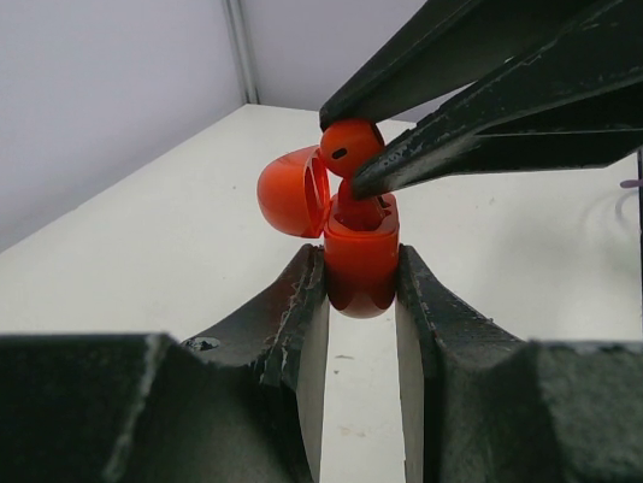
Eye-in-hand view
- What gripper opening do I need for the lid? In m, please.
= 0.020
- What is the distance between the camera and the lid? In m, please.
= 0.122
